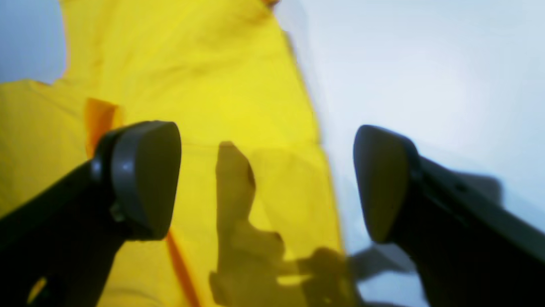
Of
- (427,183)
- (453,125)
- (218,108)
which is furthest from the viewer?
(218,108)

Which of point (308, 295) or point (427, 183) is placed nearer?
point (427, 183)

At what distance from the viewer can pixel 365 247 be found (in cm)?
13.5

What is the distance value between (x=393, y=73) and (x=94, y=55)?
0.230m

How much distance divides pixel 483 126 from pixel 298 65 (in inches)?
3.32

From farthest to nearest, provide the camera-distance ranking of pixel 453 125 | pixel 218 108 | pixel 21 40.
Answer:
pixel 21 40 → pixel 218 108 → pixel 453 125

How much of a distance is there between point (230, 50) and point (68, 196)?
126mm

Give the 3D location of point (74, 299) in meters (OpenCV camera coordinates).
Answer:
(-0.045, 0.033, 0.060)

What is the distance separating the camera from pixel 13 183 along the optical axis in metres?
0.323

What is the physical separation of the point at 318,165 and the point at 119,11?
190 mm

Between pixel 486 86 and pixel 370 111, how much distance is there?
43 mm

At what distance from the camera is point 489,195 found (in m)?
0.110

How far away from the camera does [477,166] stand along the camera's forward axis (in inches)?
4.36

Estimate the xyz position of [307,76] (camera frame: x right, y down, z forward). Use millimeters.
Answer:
(17, -39, 142)

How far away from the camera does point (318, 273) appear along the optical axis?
0.146 metres

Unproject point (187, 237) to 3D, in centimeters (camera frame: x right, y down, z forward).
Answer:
(-6.0, 5.9, 19.0)

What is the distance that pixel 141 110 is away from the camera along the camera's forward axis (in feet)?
0.667

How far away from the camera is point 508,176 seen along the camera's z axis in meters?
0.106

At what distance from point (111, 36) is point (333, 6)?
0.578 ft

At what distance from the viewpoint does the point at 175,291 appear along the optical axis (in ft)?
0.648

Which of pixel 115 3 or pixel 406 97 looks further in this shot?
pixel 115 3

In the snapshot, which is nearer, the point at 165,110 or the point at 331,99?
the point at 331,99

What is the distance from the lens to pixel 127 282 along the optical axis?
224 mm
